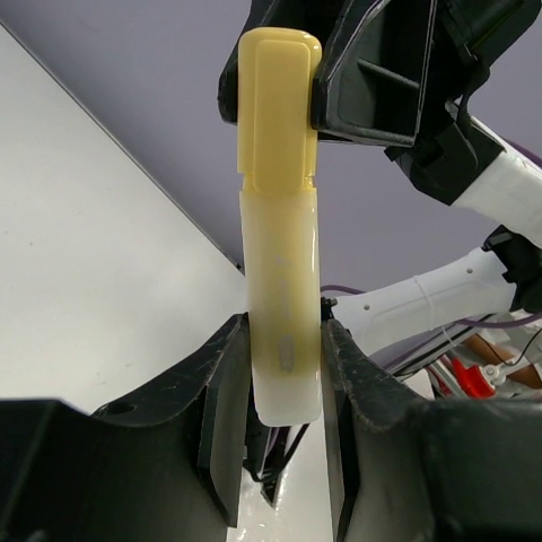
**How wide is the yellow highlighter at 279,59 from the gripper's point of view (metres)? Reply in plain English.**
The breadth of the yellow highlighter at 279,59 is about 0.023 m.

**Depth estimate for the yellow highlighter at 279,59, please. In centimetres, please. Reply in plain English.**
The yellow highlighter at 279,59 appears at a camera distance of 11.5 cm.

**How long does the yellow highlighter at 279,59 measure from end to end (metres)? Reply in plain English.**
Based on the photo, the length of the yellow highlighter at 279,59 is estimated at 0.122 m.

